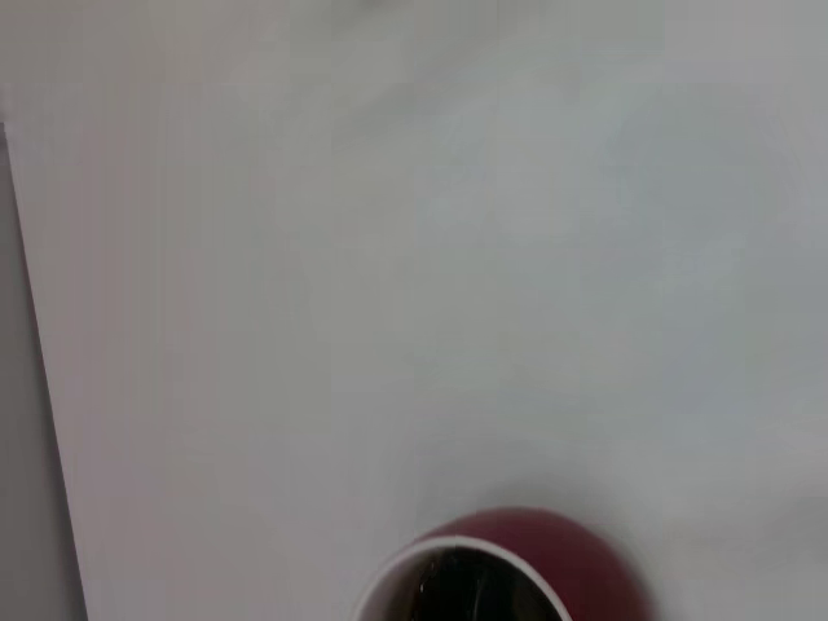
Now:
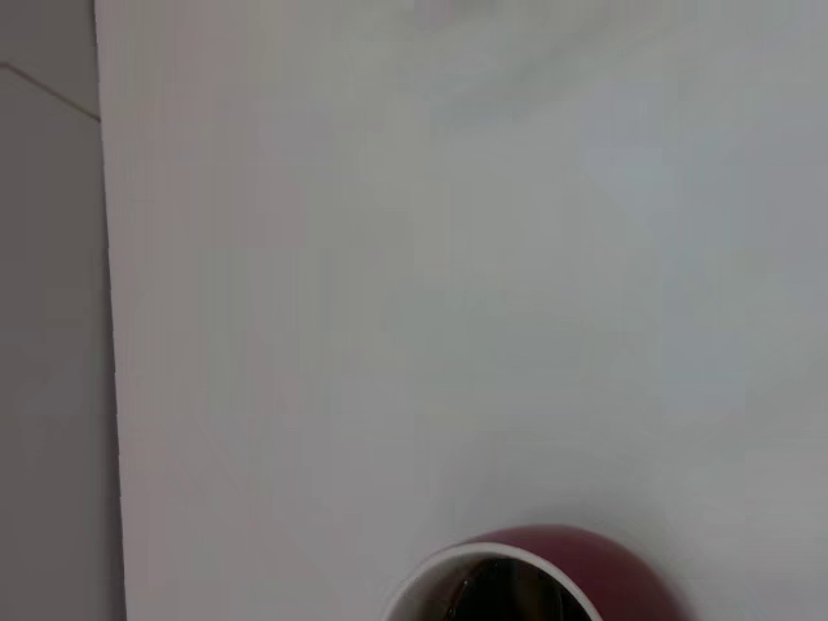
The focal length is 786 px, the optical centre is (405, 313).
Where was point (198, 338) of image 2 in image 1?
[138, 358]
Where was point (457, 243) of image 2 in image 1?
[387, 243]
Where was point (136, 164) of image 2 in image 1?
[53, 187]
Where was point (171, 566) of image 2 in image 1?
[136, 586]
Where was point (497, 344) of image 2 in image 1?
[435, 338]
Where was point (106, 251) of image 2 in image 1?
[31, 278]
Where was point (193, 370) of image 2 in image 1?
[136, 391]
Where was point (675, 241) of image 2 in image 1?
[591, 226]
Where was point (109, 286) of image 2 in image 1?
[38, 313]
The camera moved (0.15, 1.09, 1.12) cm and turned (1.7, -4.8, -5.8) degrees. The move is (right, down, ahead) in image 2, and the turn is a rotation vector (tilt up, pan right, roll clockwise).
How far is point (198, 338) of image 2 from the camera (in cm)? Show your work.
Same point in image 1: (138, 358)
Lens distortion: small
With the camera's turn undone = (138, 358) rotated by (-1.7, 4.8, 5.8) degrees = (205, 357)
Parallax in y = 357 - 338 = 19 px
Pixels from centre = 357 - 313 = 44 px
Depth = (focal length · move down - pixels from centre · move ahead) / parallax = (786 · 1.09 - 44 · 1.12) / 19 = (856.74 - 49.28) / 19 = 807.46 / 19 = 42.5 cm
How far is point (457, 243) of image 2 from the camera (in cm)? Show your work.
Same point in image 1: (387, 243)
Lens distortion: small
With the camera's turn undone = (387, 243) rotated by (-1.7, 4.8, 5.8) degrees = (459, 268)
Parallax in y = 268 - 243 = 25 px
Pixels from centre = 268 - 313 = -45 px
Depth = (focal length · move down - pixels from centre · move ahead) / parallax = (786 · 1.09 - (-45) · 1.12) / 25 = (856.74 - (-50.4)) / 25 = 907.14 / 25 = 36.3 cm
